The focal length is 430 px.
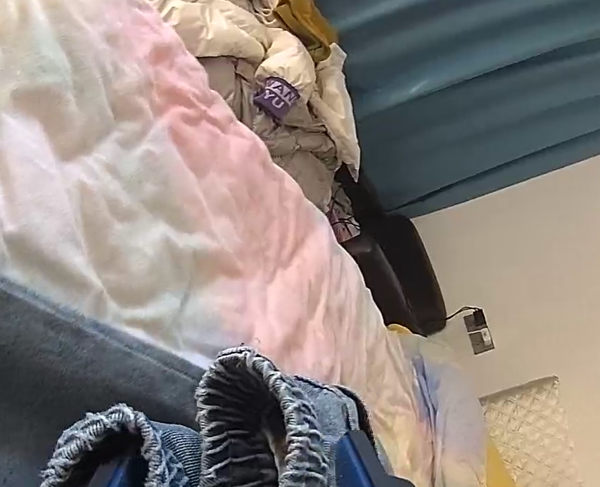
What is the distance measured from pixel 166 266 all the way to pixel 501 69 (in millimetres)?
1636

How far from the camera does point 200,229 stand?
0.306 metres

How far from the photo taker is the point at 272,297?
0.388 meters

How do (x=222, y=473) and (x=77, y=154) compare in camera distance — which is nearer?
(x=222, y=473)

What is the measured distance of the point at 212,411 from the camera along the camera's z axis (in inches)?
4.69

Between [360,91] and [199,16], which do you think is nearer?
[199,16]

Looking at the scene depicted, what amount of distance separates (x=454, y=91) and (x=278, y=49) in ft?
2.985

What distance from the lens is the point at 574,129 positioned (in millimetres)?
1664

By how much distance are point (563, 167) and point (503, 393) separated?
1.192 m

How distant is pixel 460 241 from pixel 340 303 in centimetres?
149.9

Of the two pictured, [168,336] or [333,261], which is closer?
[168,336]

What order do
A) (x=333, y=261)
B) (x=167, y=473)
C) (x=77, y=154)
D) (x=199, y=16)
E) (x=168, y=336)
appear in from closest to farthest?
(x=167, y=473) < (x=77, y=154) < (x=168, y=336) < (x=333, y=261) < (x=199, y=16)

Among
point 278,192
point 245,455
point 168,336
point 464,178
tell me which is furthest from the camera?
point 464,178

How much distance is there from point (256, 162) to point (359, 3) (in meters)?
1.102

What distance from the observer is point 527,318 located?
4.995 feet

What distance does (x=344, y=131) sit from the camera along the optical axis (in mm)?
1057

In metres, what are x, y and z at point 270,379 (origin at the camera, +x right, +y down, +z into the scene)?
(-0.008, 0.037, 0.113)

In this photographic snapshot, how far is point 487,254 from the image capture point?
177.0cm

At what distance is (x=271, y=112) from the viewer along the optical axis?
914 mm

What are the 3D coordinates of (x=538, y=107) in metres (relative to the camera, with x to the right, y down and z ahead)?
(1.024, -0.623, 1.585)

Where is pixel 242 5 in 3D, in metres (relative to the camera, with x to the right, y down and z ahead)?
(-0.110, -0.564, 0.896)

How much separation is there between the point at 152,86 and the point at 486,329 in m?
1.575

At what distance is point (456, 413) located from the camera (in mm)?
991
